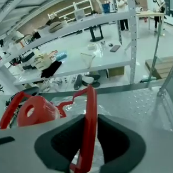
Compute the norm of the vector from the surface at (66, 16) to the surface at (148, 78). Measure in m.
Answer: In the real scene, the surface at (66, 16) and the surface at (148, 78) are separated by 6.045 m, point to point.
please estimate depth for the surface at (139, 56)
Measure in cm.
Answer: Looking through the camera, the surface at (139, 56) is about 161.3 cm away.
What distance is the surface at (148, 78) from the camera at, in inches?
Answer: The surface at (148, 78) sits 32.1 in from the camera.
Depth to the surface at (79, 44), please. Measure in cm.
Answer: The estimated depth of the surface at (79, 44) from the camera is 307.8 cm.
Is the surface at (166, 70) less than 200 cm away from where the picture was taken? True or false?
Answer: true
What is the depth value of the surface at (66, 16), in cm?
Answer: The surface at (66, 16) sits 427.9 cm from the camera.
